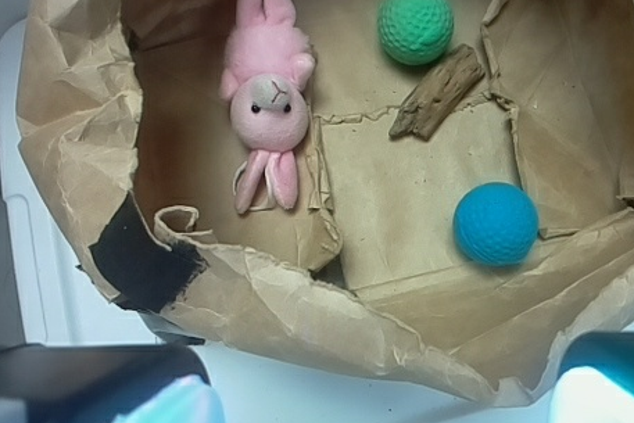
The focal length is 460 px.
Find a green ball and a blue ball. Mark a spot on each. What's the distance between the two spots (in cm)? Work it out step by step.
Green ball: pixel (416, 24), depth ≈ 22.3 cm
Blue ball: pixel (495, 225), depth ≈ 21.2 cm
Difference across the image ≈ 10.4 cm
Depth difference = 22.3 - 21.2 = 1.1 cm
Straight-line distance = √(difference across the image² + depth difference²) = √(10.4² + 1.1²) = 10.5 cm
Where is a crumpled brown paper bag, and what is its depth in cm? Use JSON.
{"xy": [75, 85], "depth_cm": 14.2}
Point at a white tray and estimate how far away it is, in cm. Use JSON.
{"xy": [366, 418], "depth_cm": 22.6}
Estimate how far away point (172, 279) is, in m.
0.121
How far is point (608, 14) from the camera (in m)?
0.241
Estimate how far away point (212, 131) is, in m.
0.245
